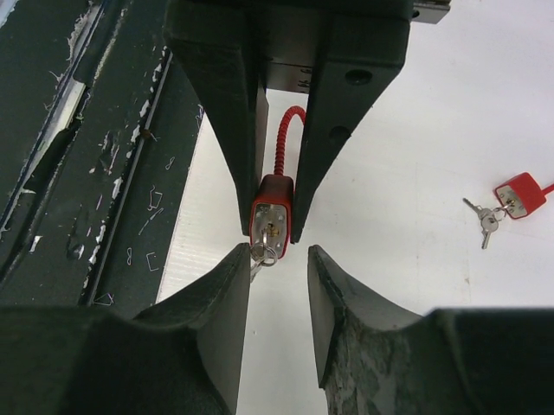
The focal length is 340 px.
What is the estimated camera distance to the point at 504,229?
0.992 ft

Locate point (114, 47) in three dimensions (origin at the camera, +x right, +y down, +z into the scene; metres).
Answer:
(-0.137, -0.137, 0.279)

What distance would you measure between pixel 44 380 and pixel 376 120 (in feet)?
1.050

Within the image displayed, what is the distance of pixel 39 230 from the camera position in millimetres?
219

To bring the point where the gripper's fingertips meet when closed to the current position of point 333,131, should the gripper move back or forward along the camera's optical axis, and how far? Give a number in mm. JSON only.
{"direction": "back", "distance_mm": 27}

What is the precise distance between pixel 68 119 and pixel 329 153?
0.708 feet

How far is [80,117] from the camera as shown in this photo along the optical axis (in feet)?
0.829

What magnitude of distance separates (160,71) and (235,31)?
22.7cm

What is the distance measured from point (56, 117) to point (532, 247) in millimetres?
409

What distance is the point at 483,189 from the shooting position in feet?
1.027

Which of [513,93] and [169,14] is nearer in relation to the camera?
[169,14]

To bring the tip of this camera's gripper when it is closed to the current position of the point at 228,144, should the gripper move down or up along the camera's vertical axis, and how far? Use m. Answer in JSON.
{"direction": "up", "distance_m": 0.045}

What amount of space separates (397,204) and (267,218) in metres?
0.166

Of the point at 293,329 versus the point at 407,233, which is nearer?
the point at 293,329

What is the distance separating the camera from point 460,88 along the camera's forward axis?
1.158 ft

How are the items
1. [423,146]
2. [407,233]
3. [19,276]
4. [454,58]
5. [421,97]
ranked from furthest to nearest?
[454,58]
[421,97]
[423,146]
[407,233]
[19,276]

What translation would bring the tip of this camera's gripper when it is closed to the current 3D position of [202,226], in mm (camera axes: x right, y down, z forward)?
(-55, -7, 96)

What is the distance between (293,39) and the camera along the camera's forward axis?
105 millimetres

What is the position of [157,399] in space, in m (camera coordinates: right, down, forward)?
(-0.017, 0.027, 0.047)

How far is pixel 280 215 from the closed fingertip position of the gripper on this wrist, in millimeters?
19

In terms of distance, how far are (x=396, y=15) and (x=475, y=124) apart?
310 millimetres

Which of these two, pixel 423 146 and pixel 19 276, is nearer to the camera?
pixel 19 276

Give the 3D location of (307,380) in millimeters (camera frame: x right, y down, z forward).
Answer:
(18, 113, 225)

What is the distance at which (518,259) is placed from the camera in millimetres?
295

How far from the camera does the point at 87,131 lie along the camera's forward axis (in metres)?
0.249

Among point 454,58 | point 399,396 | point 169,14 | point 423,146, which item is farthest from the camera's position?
point 454,58

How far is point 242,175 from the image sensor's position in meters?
0.146
